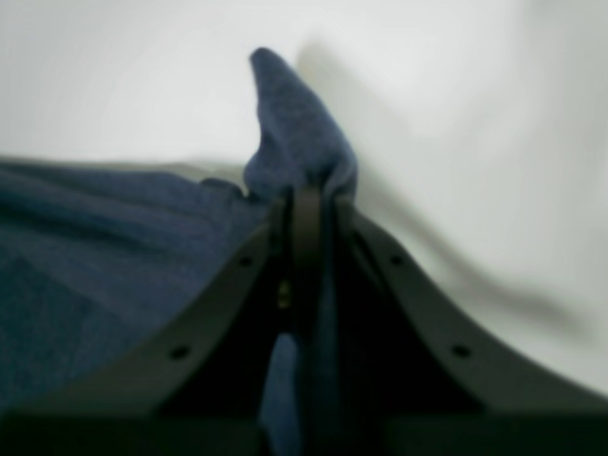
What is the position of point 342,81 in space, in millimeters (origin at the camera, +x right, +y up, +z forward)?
(20, 75, 176)

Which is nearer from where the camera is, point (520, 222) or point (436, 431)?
point (436, 431)

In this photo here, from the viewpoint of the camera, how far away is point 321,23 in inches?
7.28

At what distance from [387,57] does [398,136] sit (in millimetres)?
41

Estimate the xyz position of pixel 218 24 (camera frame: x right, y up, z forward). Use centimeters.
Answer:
(-5.3, 12.7, 21.8)

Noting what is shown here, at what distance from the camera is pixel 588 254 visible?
0.122 metres

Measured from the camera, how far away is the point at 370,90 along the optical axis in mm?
169

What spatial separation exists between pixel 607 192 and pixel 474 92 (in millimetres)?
65

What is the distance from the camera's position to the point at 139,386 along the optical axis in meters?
0.050

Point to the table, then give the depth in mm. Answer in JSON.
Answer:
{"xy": [516, 159], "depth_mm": 136}

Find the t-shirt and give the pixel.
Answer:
(73, 253)

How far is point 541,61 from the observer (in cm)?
13.7

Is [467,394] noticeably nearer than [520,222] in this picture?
Yes

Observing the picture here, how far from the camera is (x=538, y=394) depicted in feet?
0.154

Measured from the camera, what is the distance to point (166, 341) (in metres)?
0.061

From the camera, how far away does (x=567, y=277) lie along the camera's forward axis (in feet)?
0.408

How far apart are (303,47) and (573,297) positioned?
172mm

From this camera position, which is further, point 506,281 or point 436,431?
point 506,281

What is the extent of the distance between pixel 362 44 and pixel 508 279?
0.131 metres
